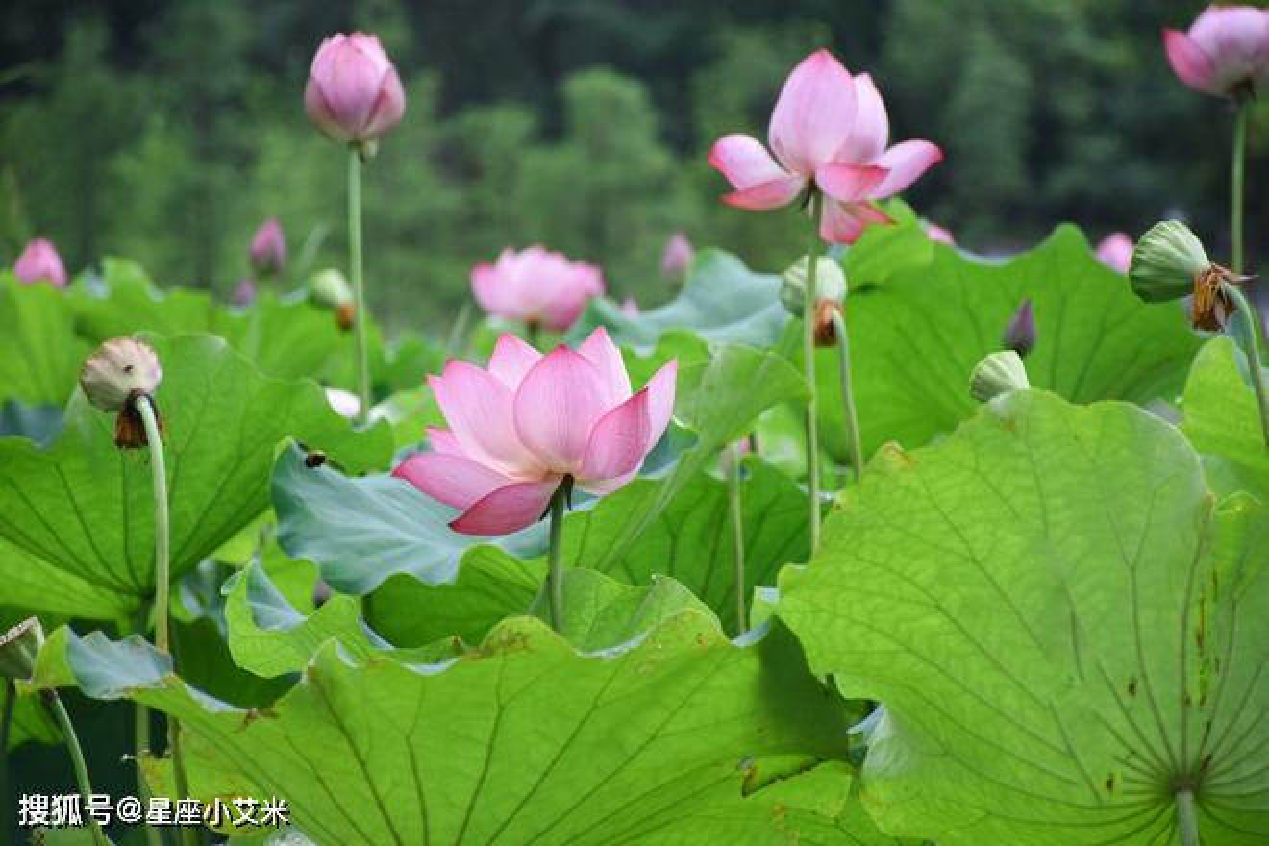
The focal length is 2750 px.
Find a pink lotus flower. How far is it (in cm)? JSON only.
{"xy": [537, 431], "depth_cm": 178.0}
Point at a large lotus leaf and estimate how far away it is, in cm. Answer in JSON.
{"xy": [420, 522], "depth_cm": 209.6}
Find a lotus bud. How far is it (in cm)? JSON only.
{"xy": [354, 91], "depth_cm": 247.1}
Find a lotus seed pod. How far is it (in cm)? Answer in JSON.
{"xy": [120, 373], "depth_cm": 189.2}
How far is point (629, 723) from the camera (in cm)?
172.6
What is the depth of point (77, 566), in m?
2.259
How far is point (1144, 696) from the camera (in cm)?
172.3
